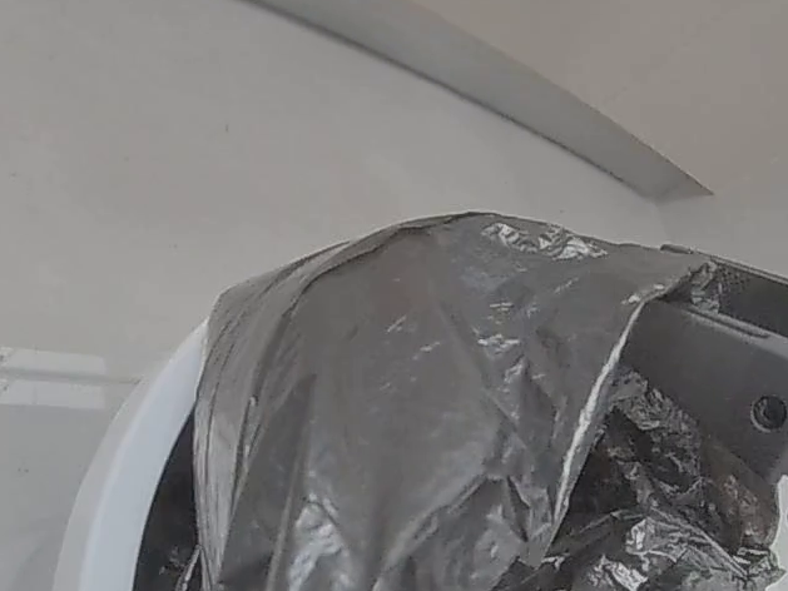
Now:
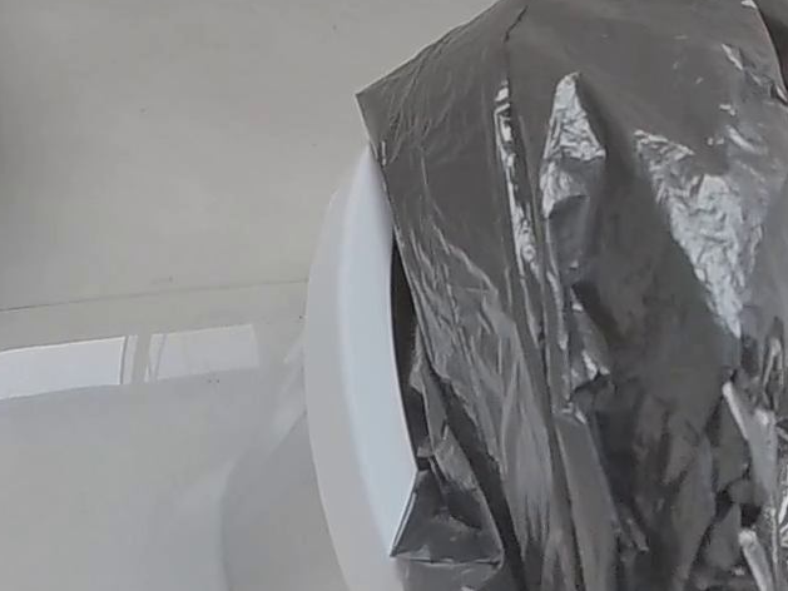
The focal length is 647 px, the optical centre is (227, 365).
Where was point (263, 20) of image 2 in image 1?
[159, 105]
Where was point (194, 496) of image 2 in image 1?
out of view
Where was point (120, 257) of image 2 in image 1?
out of view
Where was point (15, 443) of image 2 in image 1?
out of view
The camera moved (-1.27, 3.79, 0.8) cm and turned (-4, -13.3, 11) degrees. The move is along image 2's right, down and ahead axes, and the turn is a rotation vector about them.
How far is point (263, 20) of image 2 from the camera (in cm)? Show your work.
Match in image 1: (159, 105)
Lens distortion: too large to triangulate
Depth by eye: about 50.8 cm
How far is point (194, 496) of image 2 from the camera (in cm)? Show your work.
Match in image 1: out of view, so can't triangulate
Depth by eye: about 34.4 cm
